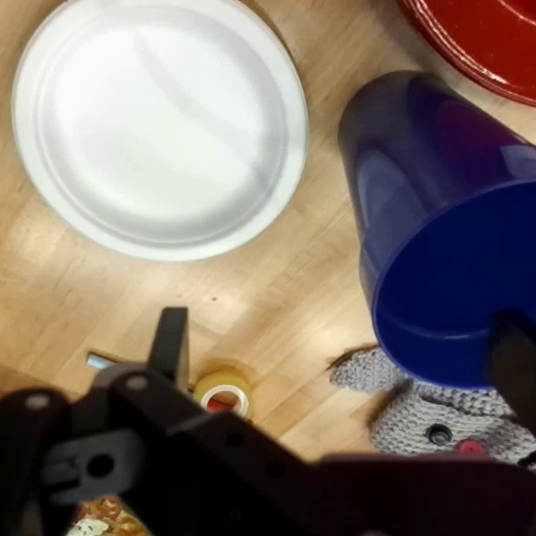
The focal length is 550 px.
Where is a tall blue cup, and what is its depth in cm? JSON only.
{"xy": [497, 233], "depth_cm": 22.6}
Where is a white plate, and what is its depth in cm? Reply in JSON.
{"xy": [160, 110], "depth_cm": 28.9}
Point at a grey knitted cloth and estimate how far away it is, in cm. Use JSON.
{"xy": [421, 406], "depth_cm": 40.2}
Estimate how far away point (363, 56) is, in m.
0.280
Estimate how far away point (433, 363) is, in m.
0.212
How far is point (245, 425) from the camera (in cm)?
9.3
